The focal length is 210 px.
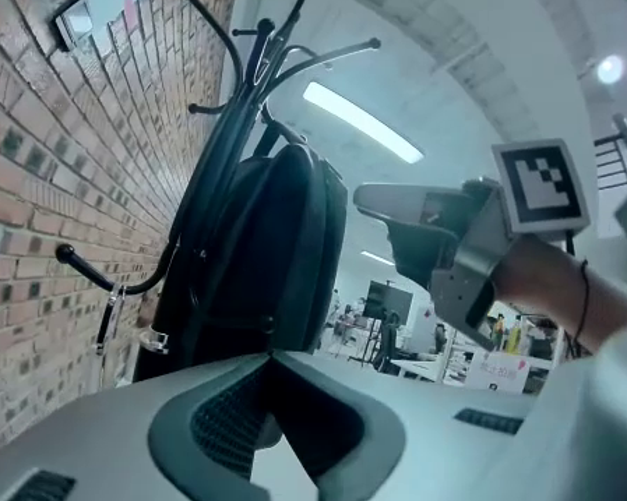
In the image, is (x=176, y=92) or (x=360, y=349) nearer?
(x=176, y=92)

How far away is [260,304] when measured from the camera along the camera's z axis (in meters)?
0.204

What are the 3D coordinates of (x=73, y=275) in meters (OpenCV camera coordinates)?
(-0.761, 0.082, 0.403)

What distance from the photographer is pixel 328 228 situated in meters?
0.231

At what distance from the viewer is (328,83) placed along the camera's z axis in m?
1.601

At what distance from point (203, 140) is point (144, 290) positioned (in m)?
1.787

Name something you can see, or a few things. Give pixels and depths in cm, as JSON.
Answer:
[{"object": "bag", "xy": [264, 249], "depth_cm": 21.7}]

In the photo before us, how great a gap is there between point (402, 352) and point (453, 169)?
328.5 centimetres

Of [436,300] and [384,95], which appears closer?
[436,300]

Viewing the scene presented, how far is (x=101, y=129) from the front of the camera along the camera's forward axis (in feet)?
1.105

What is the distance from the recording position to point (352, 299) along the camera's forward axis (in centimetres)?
431.4

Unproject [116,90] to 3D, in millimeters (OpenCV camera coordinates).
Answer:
(-496, -449, 324)

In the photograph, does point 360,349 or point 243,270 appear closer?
point 243,270

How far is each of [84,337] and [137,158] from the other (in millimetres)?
804

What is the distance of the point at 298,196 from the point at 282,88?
2115 mm

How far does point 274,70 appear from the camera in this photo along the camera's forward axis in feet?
0.928

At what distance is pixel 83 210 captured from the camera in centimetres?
38.0

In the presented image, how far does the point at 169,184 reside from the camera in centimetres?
110.9
